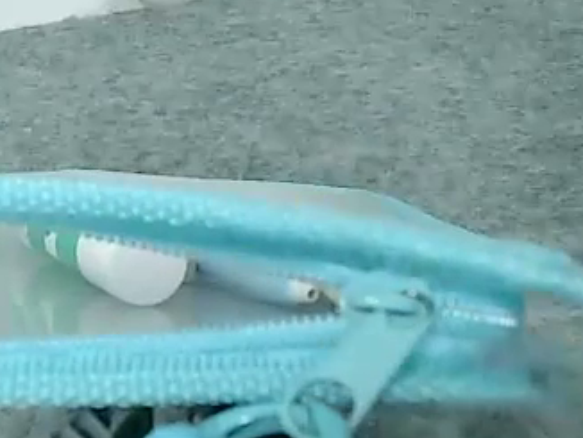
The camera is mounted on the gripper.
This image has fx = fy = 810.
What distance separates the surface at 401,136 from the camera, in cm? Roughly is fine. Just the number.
35
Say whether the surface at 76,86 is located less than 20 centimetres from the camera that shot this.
no
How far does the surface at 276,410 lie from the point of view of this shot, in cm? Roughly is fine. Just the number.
10
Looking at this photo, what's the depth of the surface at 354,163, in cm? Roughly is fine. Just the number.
33
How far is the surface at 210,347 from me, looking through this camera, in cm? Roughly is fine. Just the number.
10
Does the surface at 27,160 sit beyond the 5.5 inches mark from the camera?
yes
